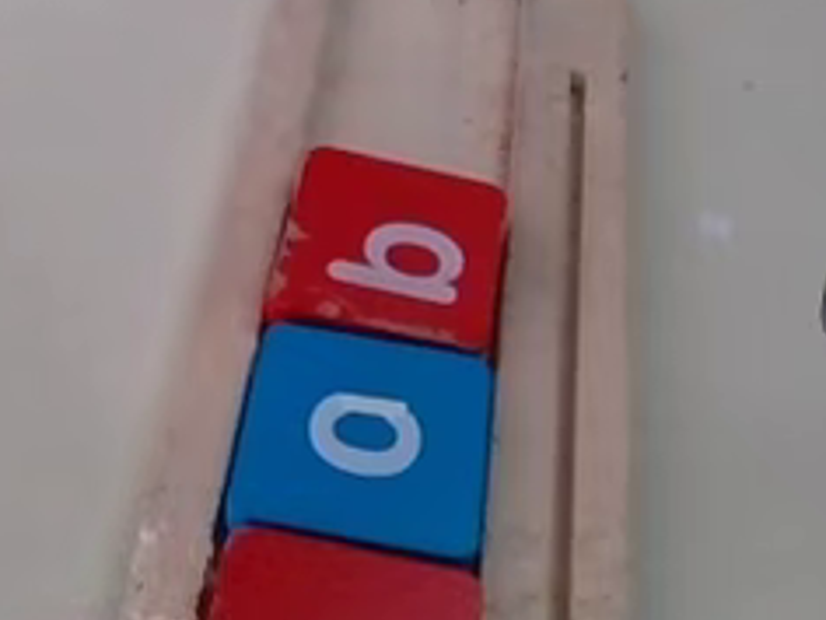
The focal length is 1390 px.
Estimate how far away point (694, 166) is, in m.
0.225
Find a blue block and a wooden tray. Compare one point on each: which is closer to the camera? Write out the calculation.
Blue block: pixel (362, 443), depth ≈ 17.6 cm
Wooden tray: pixel (439, 57), depth ≈ 23.5 cm
Comparison: 17.6 < 23.5
Closer: blue block
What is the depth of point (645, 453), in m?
0.187
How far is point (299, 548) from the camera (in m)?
0.166
